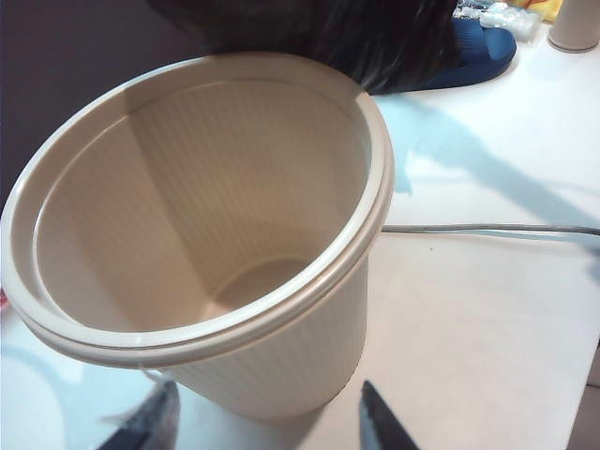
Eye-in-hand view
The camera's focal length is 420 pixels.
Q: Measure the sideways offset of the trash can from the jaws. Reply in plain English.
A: Close to 9.6 centimetres to the left.
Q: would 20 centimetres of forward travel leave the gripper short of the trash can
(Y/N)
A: Y
